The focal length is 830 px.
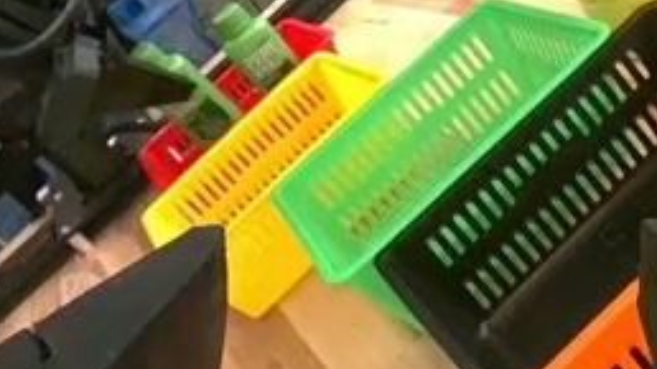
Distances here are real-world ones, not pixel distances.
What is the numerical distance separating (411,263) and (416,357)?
2.09 inches

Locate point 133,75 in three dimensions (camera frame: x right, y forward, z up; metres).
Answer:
(-0.126, 0.538, 0.072)

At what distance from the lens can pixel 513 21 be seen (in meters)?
0.403

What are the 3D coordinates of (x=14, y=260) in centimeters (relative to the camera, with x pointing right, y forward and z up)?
(-27.9, 75.5, -6.6)

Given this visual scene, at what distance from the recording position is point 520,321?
322 mm

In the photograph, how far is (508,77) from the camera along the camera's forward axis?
428 millimetres

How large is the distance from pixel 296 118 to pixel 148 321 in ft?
1.509

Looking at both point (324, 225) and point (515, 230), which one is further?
point (324, 225)

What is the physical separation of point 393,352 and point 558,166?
10.9 cm

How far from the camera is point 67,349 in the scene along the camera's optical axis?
2.84 inches

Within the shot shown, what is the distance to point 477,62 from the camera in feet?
1.395

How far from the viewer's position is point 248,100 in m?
0.621

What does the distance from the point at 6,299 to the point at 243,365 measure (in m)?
0.382

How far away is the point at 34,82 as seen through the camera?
51.0cm

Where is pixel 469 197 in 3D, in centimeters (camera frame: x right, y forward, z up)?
(5.5, 32.1, -0.5)

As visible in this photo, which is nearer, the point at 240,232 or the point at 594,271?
the point at 594,271

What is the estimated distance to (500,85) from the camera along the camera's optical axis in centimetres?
42.9

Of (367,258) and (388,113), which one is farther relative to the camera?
(388,113)

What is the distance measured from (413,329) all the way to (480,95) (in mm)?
133

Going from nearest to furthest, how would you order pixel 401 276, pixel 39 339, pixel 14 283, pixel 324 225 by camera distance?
pixel 39 339
pixel 401 276
pixel 324 225
pixel 14 283

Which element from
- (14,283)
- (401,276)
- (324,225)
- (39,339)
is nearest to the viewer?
(39,339)

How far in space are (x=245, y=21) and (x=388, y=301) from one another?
11.62 inches

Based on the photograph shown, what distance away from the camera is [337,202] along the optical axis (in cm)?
42.7
